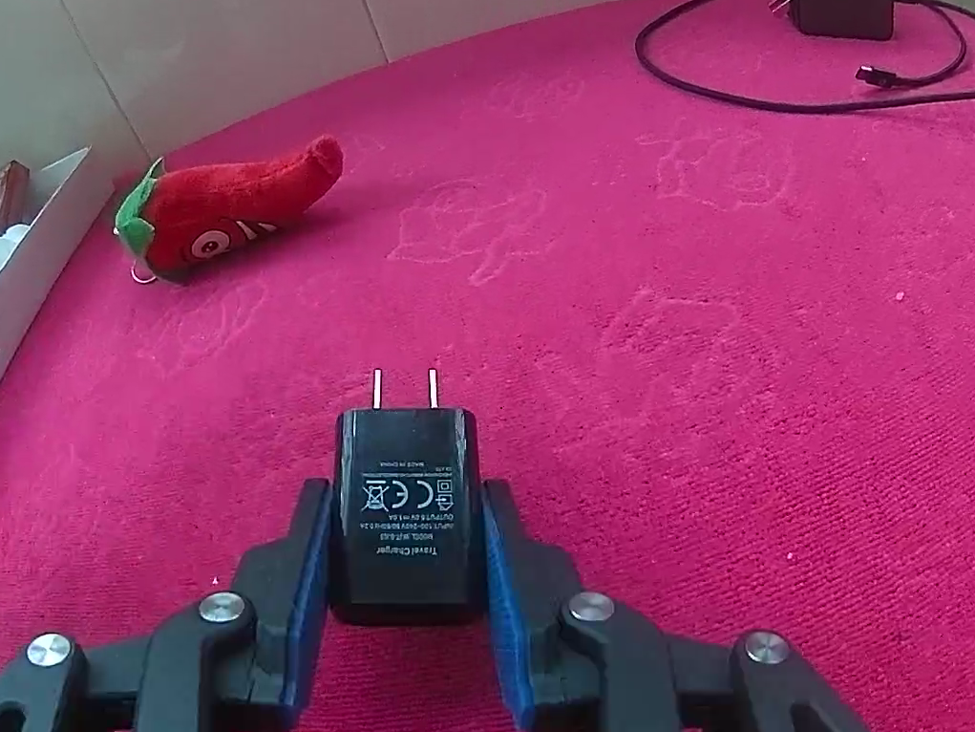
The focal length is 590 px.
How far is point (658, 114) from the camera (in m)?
0.234
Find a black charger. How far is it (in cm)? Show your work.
Position in the image: (410, 542)
Endpoints: (334, 497), (479, 497)
Span in the image = 479 − 334 = 145 px
True span ≈ 2.7 cm
Distance = focal length × true span ÷ span in the image = 590 × 2.7 ÷ 145 = 11.0 cm
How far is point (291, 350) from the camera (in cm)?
20.4
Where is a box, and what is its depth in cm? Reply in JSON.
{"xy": [75, 188], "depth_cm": 34.0}
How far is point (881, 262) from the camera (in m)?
0.142
